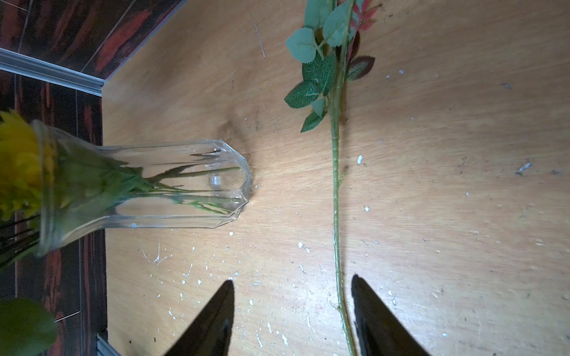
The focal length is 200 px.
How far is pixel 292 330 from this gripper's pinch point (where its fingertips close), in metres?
0.185

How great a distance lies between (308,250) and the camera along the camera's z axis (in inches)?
8.85

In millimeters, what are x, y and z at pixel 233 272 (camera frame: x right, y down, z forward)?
(-80, 130, 291)

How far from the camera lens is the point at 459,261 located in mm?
154

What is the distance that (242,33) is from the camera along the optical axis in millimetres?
281

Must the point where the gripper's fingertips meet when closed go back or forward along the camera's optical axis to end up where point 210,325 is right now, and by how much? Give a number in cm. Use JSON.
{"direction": "back", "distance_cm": 2.5}

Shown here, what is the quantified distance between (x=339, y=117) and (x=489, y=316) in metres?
0.184

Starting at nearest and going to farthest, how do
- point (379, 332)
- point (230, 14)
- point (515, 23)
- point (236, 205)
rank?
point (379, 332) < point (515, 23) < point (236, 205) < point (230, 14)

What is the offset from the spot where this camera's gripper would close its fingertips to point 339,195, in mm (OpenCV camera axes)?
(52, -32, 110)

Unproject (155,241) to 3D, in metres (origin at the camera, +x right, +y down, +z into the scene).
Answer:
(-0.280, 0.127, 0.420)

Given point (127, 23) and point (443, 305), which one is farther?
point (127, 23)

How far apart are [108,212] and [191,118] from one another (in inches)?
8.93

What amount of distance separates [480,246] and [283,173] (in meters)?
0.183

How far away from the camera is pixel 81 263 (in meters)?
0.606

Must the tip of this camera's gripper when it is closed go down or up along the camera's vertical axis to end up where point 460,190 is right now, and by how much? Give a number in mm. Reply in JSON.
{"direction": "up", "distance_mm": 41}

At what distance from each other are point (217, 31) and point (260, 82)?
0.131 metres

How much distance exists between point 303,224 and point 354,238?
5.6 cm

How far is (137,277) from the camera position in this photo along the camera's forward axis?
0.467m

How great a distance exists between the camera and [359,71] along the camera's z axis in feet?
0.637

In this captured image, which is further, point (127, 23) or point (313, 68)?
point (127, 23)

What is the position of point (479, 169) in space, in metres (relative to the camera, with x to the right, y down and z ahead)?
(0.142, -0.005, 0.147)

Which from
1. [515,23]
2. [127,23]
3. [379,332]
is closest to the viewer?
[379,332]

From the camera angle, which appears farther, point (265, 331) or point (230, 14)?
point (230, 14)

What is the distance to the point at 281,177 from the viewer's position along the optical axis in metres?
0.244

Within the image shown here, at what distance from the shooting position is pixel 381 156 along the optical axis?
0.184 m

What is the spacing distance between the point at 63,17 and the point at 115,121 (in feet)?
0.694

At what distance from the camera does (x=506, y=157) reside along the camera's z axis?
5.49 inches
